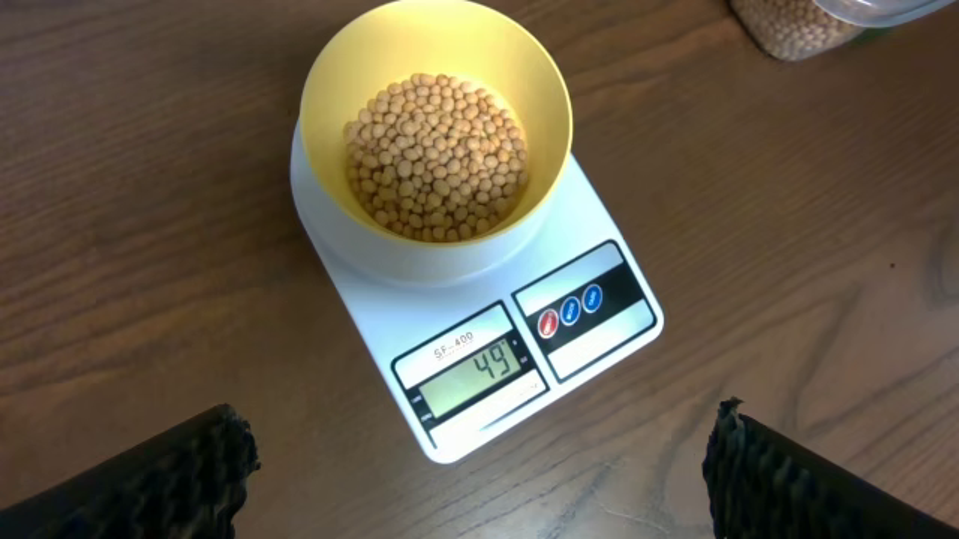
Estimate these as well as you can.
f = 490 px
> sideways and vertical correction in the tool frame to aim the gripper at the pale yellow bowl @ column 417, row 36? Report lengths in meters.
Left by 0.031 meters / up by 0.071 meters.
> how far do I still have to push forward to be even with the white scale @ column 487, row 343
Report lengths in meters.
0.142 meters.
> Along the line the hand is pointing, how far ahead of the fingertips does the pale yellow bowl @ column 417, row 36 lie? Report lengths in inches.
7.4 inches.
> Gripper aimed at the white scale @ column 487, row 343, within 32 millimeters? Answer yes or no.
No.
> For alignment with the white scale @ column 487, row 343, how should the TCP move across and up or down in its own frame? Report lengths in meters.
Right by 0.003 meters / down by 0.075 meters.
